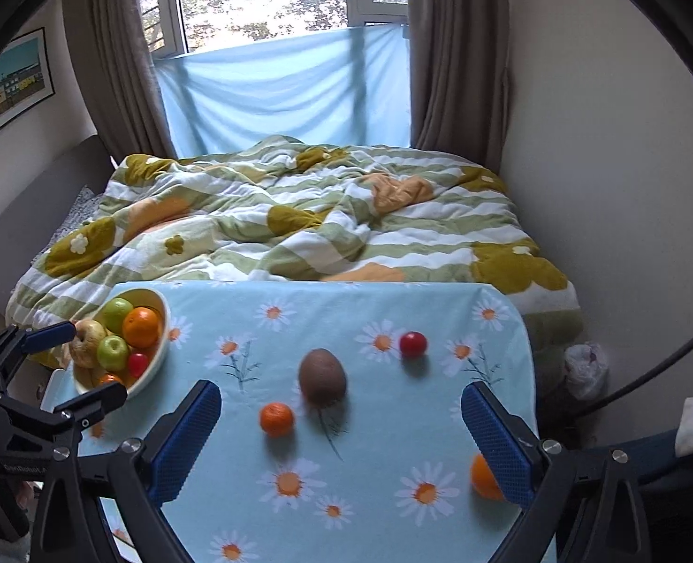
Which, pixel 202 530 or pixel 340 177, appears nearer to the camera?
pixel 202 530

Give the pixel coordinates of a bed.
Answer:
[315, 216]

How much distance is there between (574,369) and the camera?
1.801ft

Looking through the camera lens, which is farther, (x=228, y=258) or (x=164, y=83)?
(x=164, y=83)

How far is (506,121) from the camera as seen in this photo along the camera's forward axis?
0.993m

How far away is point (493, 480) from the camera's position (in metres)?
0.182

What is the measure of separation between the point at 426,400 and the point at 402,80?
1448 millimetres

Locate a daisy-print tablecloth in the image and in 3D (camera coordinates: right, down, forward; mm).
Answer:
(338, 521), at (-6, 222, 199)

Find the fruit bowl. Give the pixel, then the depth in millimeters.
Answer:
(152, 365), 278 millimeters

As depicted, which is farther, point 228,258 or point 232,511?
point 228,258

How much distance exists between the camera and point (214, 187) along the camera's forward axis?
903 millimetres

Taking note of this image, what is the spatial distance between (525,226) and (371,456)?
108.9 cm

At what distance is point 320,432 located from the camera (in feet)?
0.869

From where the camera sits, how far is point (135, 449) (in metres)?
0.056

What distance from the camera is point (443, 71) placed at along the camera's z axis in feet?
3.110

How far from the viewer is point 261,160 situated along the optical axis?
1103mm

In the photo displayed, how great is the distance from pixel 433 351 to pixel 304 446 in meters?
0.183

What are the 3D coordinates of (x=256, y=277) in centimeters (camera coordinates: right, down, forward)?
(-18.5, -1.1, 57.9)

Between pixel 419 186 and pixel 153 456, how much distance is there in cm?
93.8

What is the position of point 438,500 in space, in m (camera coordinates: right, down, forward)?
(0.091, 0.208, 0.207)
